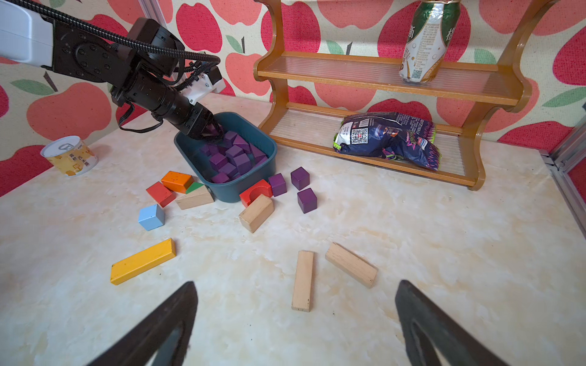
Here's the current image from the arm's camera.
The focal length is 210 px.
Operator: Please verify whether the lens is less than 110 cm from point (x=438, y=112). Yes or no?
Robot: yes
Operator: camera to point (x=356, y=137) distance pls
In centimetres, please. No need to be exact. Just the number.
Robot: 43
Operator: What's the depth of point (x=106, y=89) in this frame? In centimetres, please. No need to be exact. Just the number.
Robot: 62
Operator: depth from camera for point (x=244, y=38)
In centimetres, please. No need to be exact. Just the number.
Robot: 63
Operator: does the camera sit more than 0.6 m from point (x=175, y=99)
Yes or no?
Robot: no
